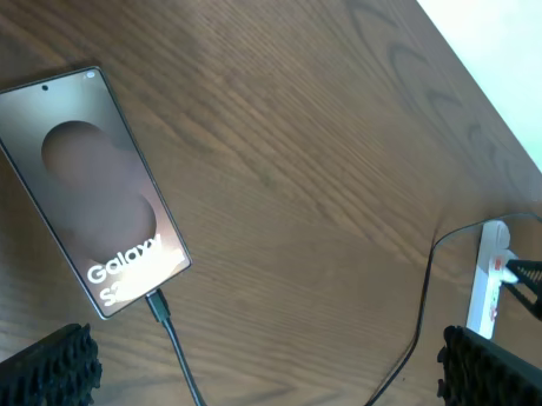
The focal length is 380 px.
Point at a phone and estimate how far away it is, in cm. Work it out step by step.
Pixel: (54, 118)
Edge pixels: (35, 82), (155, 287)
Span in pixels = √((155 − 35)² + (287 − 82)²) = 238 px
Actual span ≈ 15.8 cm
Distance = focal length × actual span ÷ span in pixels = 380 × 15.8 ÷ 238 = 25.2 cm
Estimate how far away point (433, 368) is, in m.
0.58
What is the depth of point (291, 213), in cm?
39.1
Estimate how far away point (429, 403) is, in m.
0.58
